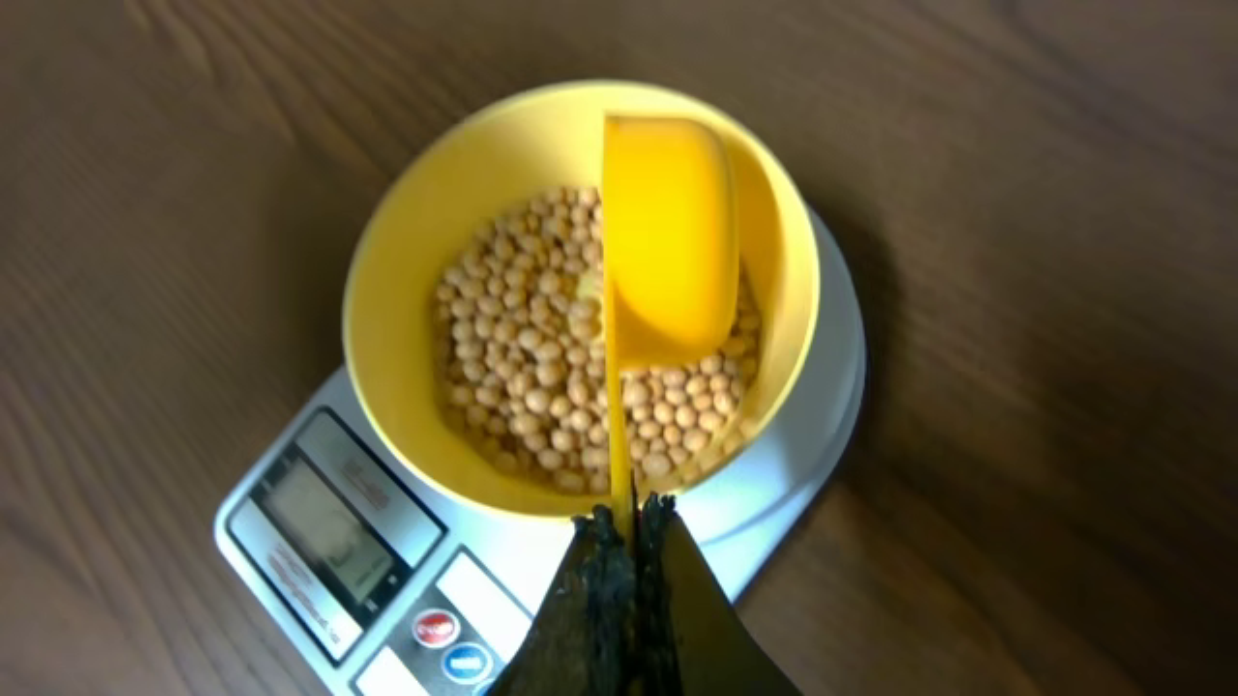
In this photo, the way the bowl @ (523, 147) must go, left or right, to reach the display is left.
Sliding the bowl @ (523, 147) over to the scale @ (397, 579) would move it in the image in this vertical direction: down.
Vertical direction of the bowl @ (523, 147) from the display in the frame: up
